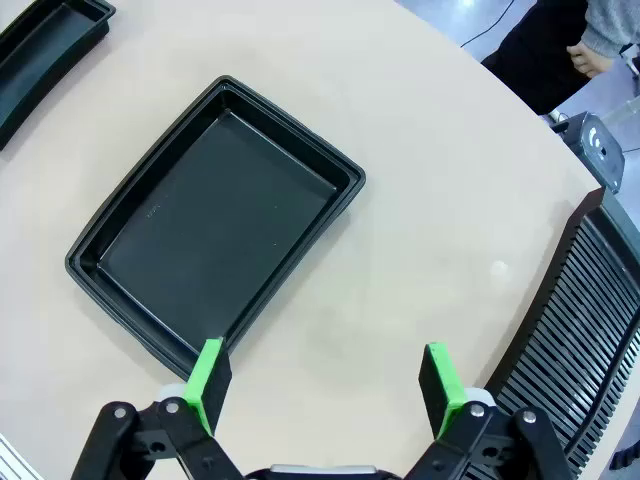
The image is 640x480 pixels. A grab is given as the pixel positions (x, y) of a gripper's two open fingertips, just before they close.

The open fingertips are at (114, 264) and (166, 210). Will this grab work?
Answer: No

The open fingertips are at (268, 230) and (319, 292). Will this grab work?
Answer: Yes

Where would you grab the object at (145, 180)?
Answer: [[140, 141], [197, 177]]

